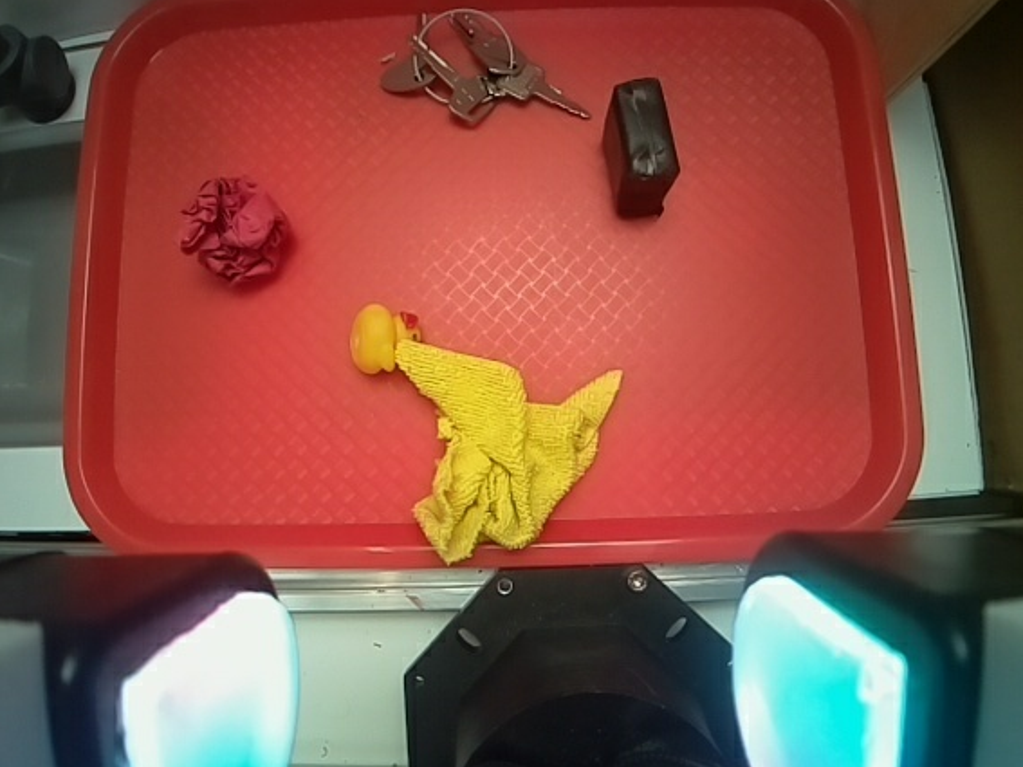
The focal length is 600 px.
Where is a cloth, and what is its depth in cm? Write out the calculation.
Position in the image: (502, 448)
Edges: (465, 558), (506, 366)
Size in pixels = √((506 - 465)² + (558 - 366)²) = 196 px
Real size ≈ 8.6 cm
Depth = focal length · real size / size in pixels = 600 · 8.6 / 196 = 26.3 cm
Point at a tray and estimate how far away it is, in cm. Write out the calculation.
Position in the image: (121, 295)
Edges: (73, 275), (901, 254)
Size in pixels = √((901 - 73)² + (275 - 254)²) = 828 px
Real size ≈ 40.3 cm
Depth = focal length · real size / size in pixels = 600 · 40.3 / 828 = 29.2 cm
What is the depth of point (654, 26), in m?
0.301
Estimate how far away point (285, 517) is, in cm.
28.2
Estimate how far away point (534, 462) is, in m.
0.266
